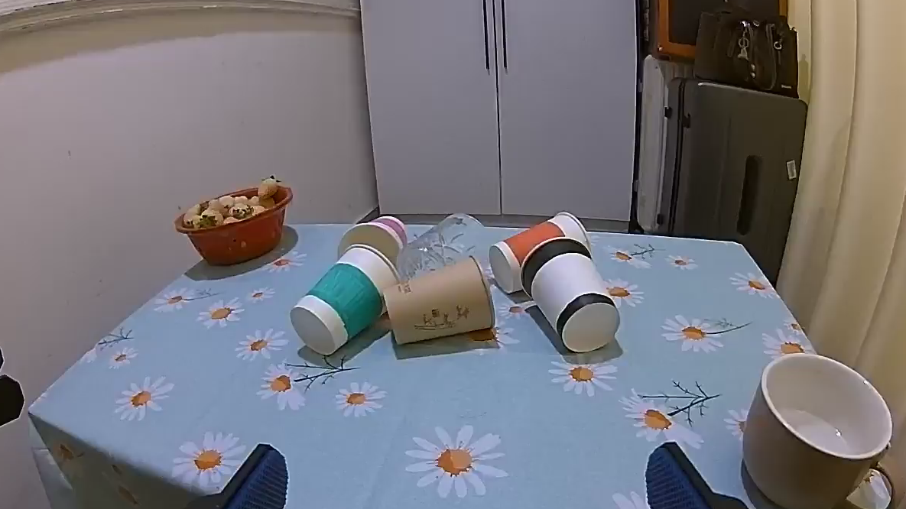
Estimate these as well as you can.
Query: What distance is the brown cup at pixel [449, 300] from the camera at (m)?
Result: Close to 0.400 meters.
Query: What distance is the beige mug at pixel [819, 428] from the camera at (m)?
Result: Close to 0.264 meters.
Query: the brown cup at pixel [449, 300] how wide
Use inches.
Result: I'd put it at 2.3 inches.
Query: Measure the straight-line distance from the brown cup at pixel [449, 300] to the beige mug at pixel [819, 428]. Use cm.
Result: They're about 31.8 centimeters apart.
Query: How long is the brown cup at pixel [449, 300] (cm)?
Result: About 8.7 centimeters, I think.
